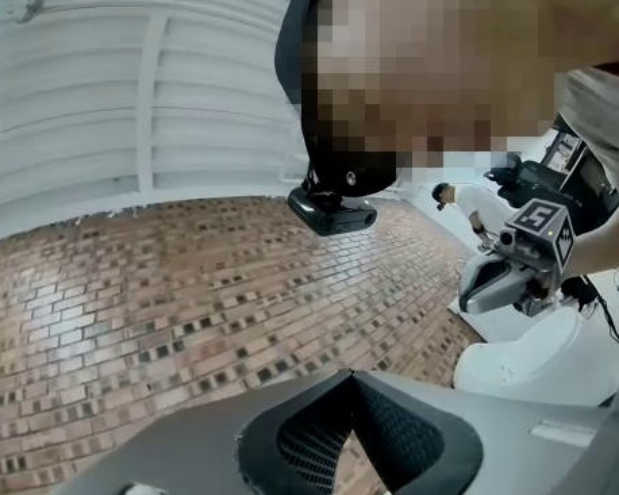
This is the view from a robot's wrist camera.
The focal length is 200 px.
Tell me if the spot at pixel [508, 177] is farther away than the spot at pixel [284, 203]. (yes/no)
No
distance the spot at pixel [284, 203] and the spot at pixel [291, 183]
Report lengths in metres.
0.31
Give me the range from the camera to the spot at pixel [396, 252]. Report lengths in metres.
1.68
